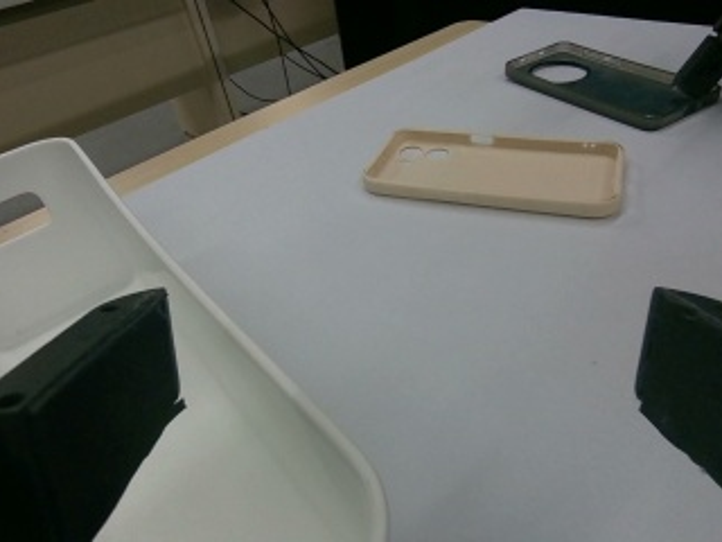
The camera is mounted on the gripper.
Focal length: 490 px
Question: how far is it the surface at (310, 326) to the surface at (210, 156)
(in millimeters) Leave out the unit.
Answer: 242

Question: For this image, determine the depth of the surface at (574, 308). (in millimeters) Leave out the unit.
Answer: 244

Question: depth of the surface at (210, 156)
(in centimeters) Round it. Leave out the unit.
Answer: 44

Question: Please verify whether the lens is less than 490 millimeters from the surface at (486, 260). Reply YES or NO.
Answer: YES

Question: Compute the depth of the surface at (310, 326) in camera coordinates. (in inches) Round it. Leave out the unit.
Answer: 10

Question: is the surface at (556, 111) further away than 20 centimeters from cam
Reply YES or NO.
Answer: YES

